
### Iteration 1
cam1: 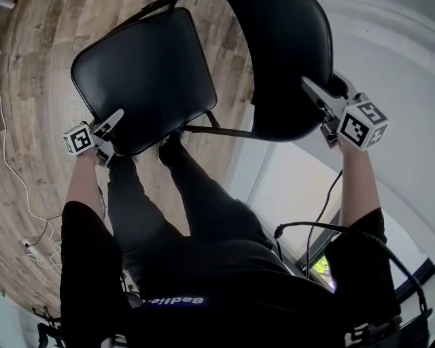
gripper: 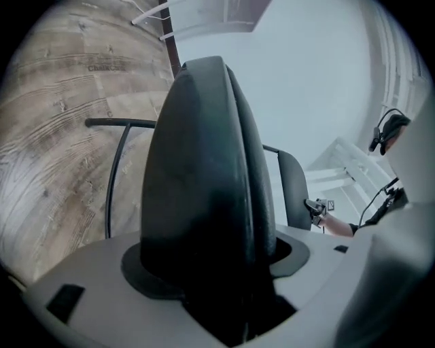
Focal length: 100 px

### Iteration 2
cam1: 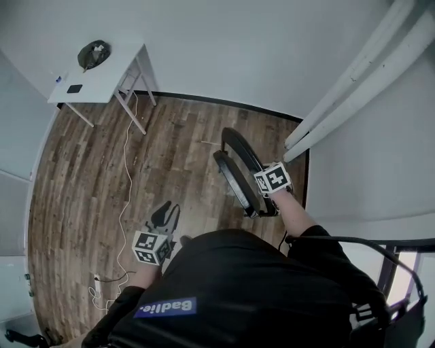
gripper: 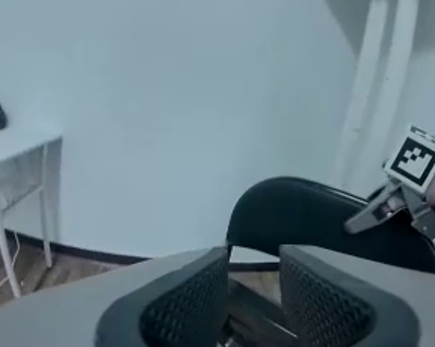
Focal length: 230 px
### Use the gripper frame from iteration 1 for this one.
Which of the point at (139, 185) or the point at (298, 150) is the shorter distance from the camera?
the point at (139, 185)

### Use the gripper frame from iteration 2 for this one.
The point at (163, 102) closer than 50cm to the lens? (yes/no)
no

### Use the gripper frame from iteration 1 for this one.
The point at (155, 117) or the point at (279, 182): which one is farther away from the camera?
the point at (279, 182)

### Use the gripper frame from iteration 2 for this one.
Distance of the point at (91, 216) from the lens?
130.3cm

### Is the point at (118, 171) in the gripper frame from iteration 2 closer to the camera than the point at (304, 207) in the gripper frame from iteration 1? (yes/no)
no

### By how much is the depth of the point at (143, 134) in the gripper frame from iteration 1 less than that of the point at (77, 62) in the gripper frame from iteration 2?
58.3cm

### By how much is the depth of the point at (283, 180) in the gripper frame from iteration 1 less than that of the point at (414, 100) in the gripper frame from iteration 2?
41.1cm

